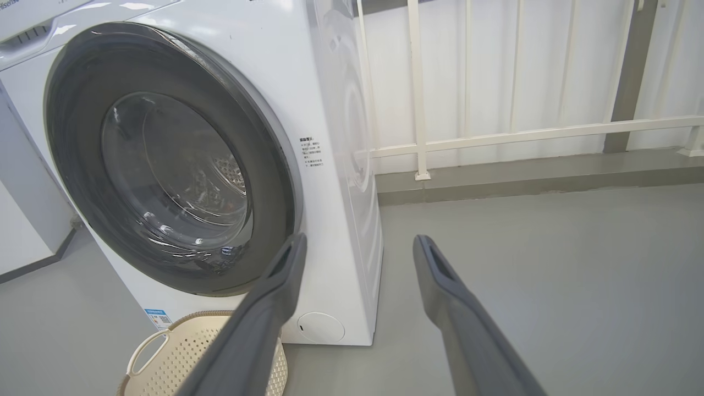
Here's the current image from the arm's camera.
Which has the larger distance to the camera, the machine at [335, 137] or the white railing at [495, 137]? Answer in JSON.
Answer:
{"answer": "white railing"}
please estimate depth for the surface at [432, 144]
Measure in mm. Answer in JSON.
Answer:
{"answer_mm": 1071}
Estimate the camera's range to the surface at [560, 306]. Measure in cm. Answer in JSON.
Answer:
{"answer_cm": 59.0}
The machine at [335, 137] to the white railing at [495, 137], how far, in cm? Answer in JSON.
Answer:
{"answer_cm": 88.0}
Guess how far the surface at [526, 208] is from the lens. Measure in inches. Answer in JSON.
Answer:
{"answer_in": 39.4}
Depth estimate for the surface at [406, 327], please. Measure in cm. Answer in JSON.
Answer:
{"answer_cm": 61.8}
